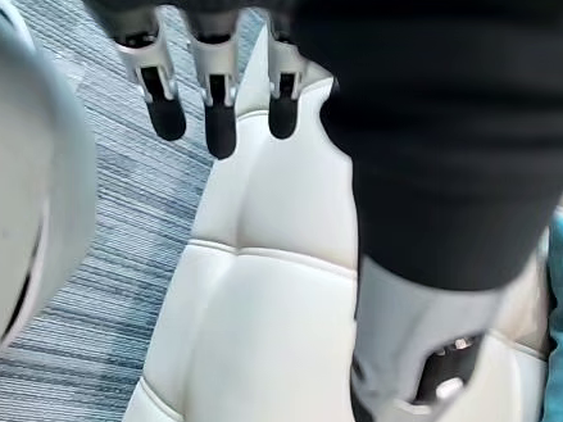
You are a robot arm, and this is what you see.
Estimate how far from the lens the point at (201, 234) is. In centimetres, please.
Somewhere near 53 centimetres.

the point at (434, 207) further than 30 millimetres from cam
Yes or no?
Yes

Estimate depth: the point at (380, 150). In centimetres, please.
It's about 6 centimetres away.

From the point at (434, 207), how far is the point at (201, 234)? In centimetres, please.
49 centimetres or so.

